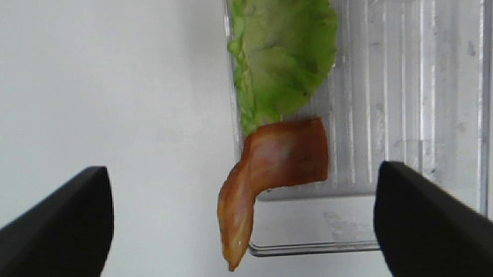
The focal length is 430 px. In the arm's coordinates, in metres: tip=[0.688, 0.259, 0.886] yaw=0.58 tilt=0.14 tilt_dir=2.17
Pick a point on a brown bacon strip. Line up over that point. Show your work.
Brown bacon strip: at (271, 170)
Spot straight below the gripper: (238, 89)
Gap right in the picture ~ 0.023 m
Gap up in the picture ~ -0.062 m
Picture right, in the arm's axes = (cos(yaw), sin(yaw)) = (cos(0.58), sin(0.58)) = (0.836, 0.548)
Picture up, in the arm's axes = (-sin(yaw), cos(yaw)) = (-0.548, 0.836)
Move = gap right * picture right + gap up * picture up = 0.023 * (0.836, 0.548) + (-0.062) * (-0.548, 0.836) = (0.053, -0.039) m
Target = tip + move = (0.688, 0.259) + (0.053, -0.039) = (0.741, 0.220) m
Length of the move = sqrt(0.053**2 + (-0.039)**2) = 0.066 m
Lined up before the move (within 0.02 m)? 0.066 >= 0.02, so no
